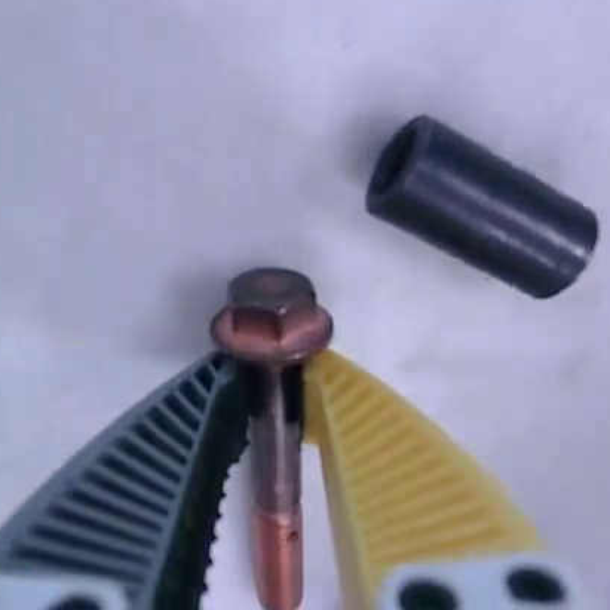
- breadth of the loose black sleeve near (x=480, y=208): 0.018 m
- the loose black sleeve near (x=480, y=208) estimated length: 0.040 m
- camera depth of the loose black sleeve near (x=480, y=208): 0.111 m
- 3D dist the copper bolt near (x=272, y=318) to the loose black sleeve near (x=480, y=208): 0.039 m
